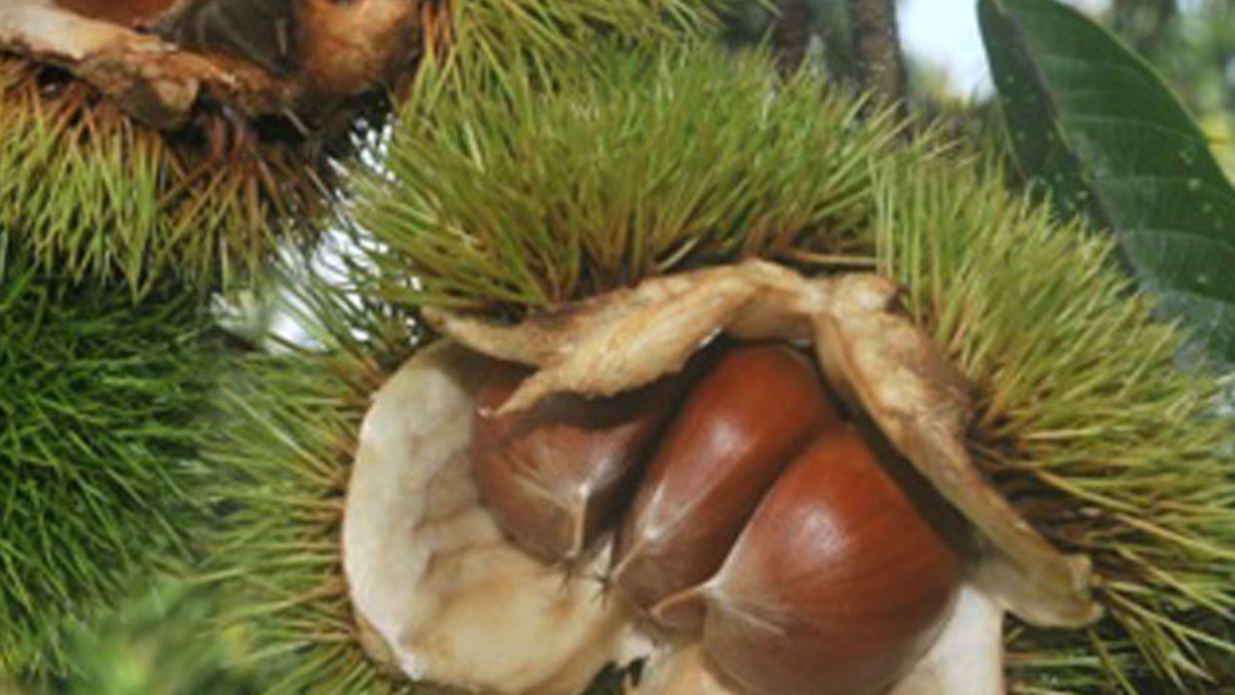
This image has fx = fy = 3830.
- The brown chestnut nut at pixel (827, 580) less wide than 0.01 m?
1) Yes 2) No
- 2
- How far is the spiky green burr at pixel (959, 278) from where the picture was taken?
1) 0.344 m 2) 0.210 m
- 1
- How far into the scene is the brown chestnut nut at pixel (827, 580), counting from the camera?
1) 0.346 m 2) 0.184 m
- 1
